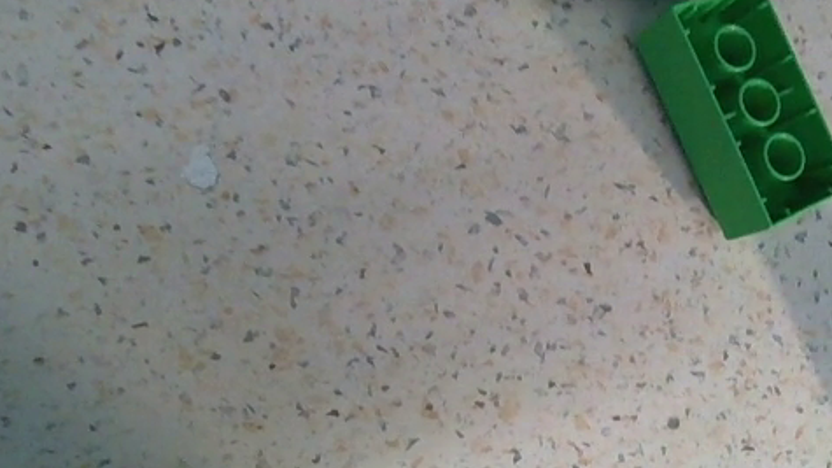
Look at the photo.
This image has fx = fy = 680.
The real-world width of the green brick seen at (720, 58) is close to 3.6 cm.
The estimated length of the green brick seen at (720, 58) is 6.3 cm.
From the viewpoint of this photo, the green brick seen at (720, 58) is 18.0 cm away.
